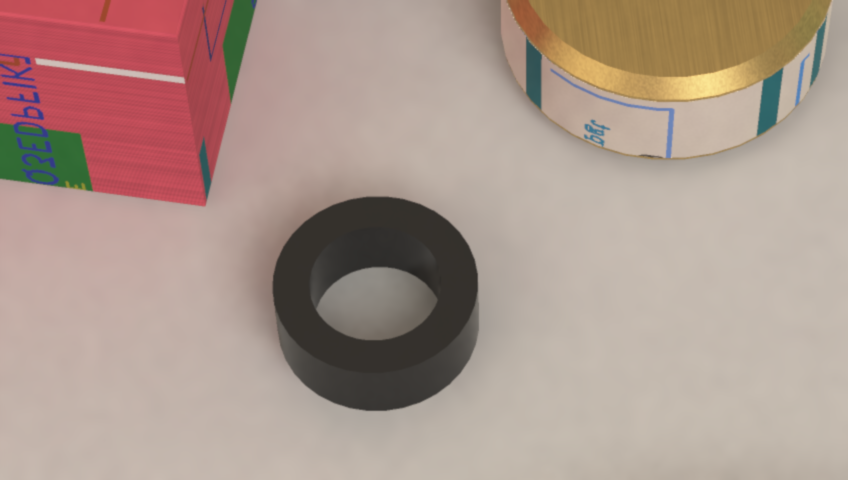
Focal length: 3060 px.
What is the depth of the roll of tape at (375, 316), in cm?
75.8
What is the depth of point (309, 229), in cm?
75.0
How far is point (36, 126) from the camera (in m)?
0.76
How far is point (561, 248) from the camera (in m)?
0.77
